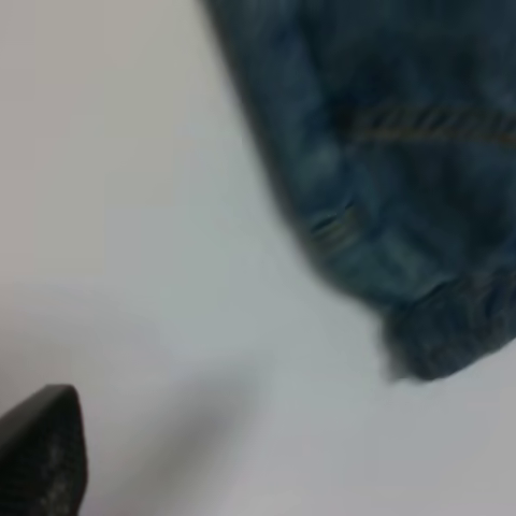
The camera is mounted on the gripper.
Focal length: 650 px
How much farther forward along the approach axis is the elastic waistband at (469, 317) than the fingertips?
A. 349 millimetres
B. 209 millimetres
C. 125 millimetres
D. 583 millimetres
C
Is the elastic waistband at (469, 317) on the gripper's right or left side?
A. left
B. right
B
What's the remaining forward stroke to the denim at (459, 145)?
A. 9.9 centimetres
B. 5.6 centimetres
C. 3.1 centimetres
A
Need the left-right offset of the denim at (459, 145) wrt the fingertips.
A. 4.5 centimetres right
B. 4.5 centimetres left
A
